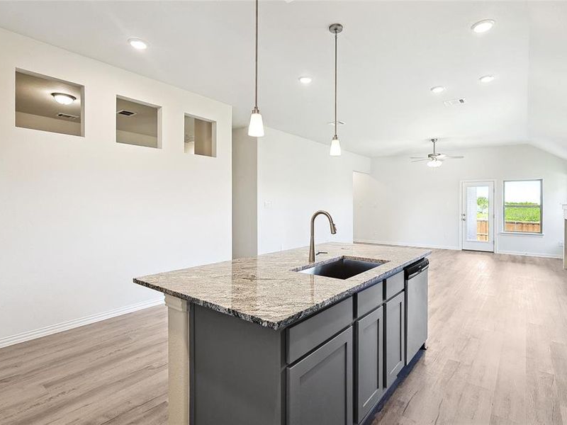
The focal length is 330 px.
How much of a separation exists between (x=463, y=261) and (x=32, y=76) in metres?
7.83

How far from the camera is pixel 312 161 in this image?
7471 mm

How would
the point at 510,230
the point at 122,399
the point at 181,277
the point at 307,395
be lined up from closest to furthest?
the point at 307,395
the point at 181,277
the point at 122,399
the point at 510,230

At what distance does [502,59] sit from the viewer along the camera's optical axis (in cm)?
324

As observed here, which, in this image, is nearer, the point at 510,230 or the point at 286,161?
the point at 286,161

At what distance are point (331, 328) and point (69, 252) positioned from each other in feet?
9.84

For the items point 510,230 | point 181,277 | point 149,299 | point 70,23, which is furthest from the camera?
point 510,230

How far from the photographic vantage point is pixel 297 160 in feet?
23.0

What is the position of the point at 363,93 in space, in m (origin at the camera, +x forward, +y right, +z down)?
(4.32, 1.05, -1.57)

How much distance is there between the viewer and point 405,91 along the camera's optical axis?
422 cm

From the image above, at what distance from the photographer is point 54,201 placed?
129 inches

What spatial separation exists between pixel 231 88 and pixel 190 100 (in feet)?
1.96

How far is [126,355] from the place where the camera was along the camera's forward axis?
110 inches

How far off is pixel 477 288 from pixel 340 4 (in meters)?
4.33

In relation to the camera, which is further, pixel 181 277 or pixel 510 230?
pixel 510 230

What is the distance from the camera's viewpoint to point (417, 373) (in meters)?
2.44

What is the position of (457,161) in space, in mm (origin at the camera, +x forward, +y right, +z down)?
(8706, 4681, -1381)

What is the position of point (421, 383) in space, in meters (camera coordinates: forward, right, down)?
(2.30, 0.98, 1.21)

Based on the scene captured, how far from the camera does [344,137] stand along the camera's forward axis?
23.2 feet

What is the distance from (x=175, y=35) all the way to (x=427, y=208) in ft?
26.5

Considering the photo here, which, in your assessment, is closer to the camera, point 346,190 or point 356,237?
point 346,190

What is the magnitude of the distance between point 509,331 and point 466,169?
6421 mm

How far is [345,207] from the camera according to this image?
8.58 metres
